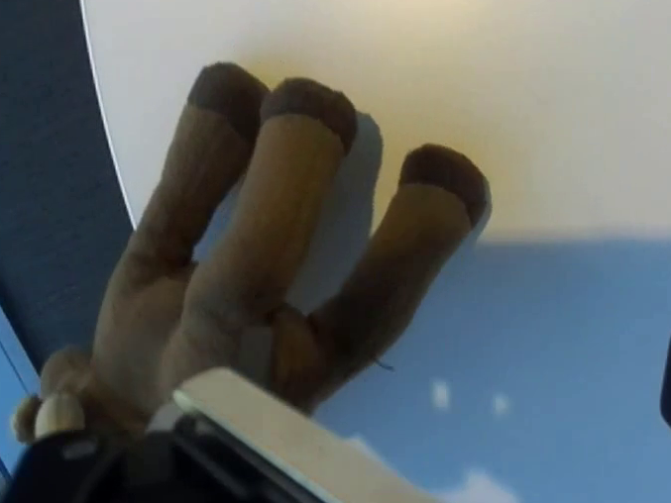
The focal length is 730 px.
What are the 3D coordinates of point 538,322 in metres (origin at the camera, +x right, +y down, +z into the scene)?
(0.074, 0.026, 0.266)

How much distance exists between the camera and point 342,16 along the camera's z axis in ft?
0.84

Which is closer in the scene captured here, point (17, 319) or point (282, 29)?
point (282, 29)

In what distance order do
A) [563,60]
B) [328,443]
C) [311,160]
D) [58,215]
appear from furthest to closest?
[58,215]
[563,60]
[311,160]
[328,443]

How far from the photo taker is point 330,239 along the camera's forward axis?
10.90 inches

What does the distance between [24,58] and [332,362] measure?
4.337 feet

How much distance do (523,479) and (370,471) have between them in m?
0.21

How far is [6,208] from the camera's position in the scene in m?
1.46

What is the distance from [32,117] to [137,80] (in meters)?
1.23

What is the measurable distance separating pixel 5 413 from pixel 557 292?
5.162 feet

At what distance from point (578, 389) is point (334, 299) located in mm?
102

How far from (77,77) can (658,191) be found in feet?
4.17

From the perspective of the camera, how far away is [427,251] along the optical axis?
0.24 meters

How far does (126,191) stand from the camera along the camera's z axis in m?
0.29

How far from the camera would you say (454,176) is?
24.8cm

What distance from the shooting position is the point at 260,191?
0.21 metres

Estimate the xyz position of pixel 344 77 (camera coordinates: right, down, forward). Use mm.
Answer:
(3, -62, 261)

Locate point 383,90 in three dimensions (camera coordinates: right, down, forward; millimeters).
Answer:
(17, -57, 259)

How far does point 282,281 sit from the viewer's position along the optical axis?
214mm

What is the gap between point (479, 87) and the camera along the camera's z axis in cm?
25.0

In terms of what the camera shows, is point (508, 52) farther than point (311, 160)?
Yes

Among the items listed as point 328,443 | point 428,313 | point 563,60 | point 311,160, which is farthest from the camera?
point 428,313

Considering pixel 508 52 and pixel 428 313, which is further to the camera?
pixel 428 313
